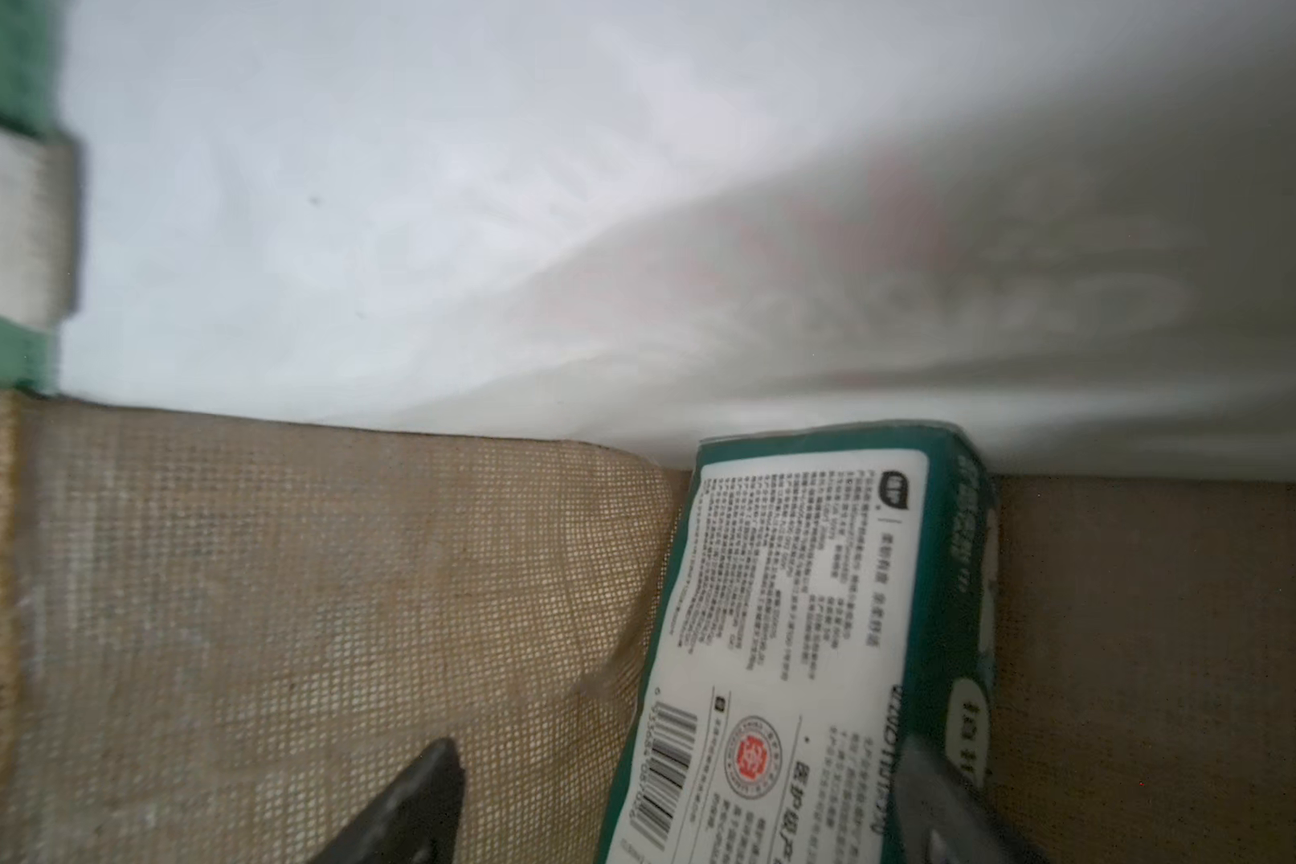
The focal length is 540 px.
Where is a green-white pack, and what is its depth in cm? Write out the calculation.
Location: (826, 614)
Edges: (648, 656), (988, 738)
Size in the image = sqrt((988 - 648)**2 + (738 - 656)**2) = 350 px
Physical size ~ 9.4 cm
Depth = focal length * physical size / size in the image = 540 * 9.4 / 350 = 14.5 cm
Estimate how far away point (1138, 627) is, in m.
0.14
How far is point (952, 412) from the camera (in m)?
0.11
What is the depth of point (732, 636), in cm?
15.2
